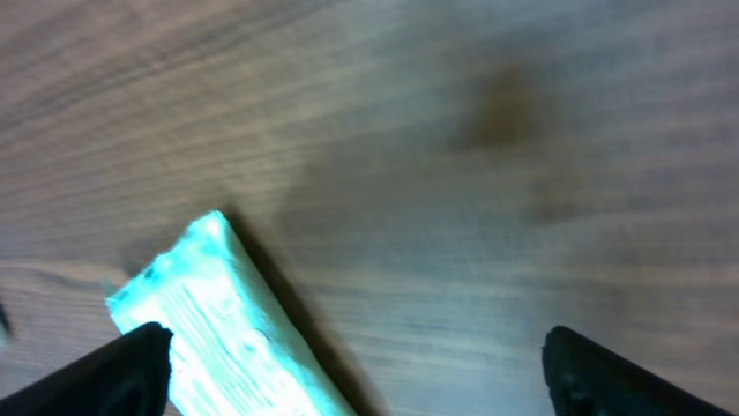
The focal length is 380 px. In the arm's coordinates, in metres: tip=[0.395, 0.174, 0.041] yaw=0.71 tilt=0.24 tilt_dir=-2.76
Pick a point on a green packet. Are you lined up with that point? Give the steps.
Green packet: at (247, 371)
Going straight down, the gripper lands at: (396, 258)
Error right in the image ≈ -0.053 m
Error up in the image ≈ -0.044 m
Image right, in the arm's axes = (cos(yaw), sin(yaw)) = (cos(0.71), sin(0.71)) = (0.758, 0.652)
Image up, in the arm's axes = (-sin(yaw), cos(yaw)) = (-0.652, 0.758)
Move = error right × image right + error up × image up = -0.053 × (0.758, 0.652) + (-0.044) × (-0.652, 0.758) = (-0.011, -0.068) m
Goal = tip + move = (0.395, 0.174) + (-0.011, -0.068) = (0.384, 0.106) m
Distance to move = √((-0.011)² + (-0.068)²) = 0.069 m
Lined up (within 0.02 m)? 0.069 ≥ 0.02, so no
